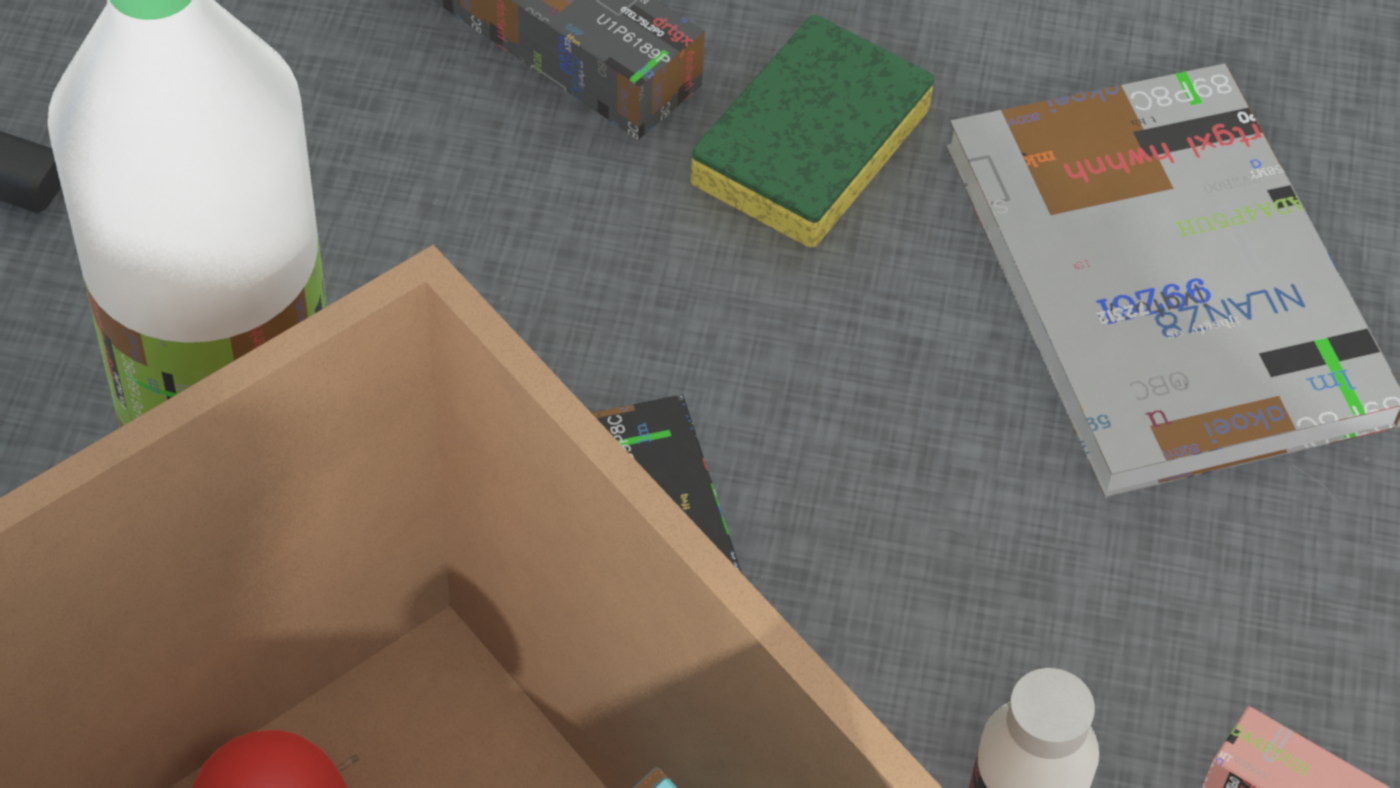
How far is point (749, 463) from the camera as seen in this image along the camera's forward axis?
116.8 cm

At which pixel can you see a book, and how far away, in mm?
[1172, 279], 1210 mm

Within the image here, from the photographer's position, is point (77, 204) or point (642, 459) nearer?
point (77, 204)

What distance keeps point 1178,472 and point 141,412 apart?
43.5 cm

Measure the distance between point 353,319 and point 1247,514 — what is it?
42.6 centimetres

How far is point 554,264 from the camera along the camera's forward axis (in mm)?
1226

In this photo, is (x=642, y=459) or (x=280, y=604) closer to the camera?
(x=280, y=604)

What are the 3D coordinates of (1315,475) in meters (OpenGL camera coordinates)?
(0.263, -0.035, -1.175)

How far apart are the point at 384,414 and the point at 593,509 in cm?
10.2

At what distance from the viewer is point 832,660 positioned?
1.114 m

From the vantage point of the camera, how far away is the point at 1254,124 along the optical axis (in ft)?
4.148

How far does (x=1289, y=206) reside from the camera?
4.057 feet

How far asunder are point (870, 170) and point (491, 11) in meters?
0.194

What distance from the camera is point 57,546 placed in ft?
2.966

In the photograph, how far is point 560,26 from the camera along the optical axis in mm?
1256

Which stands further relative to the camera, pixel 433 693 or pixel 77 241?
pixel 433 693

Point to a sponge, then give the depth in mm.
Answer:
(811,130), 1244 mm

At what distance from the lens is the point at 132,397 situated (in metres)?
1.049

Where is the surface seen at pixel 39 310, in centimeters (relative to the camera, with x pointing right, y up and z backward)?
(-28.9, 3.7, -120.1)
